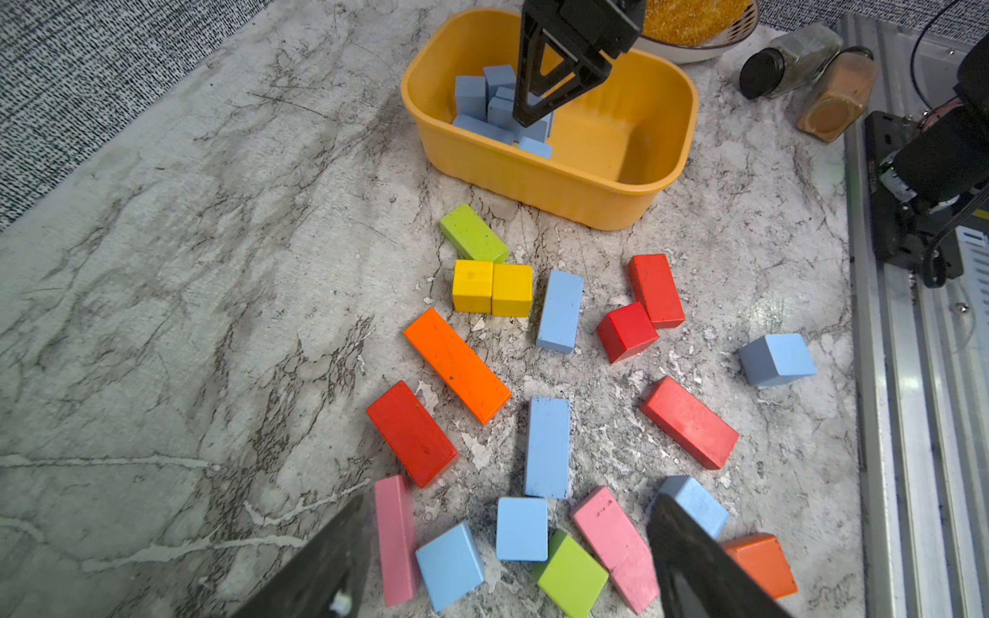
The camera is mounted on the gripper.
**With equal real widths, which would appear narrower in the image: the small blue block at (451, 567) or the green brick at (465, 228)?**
the green brick

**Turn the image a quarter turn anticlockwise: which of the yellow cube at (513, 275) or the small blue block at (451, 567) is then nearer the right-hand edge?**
the small blue block

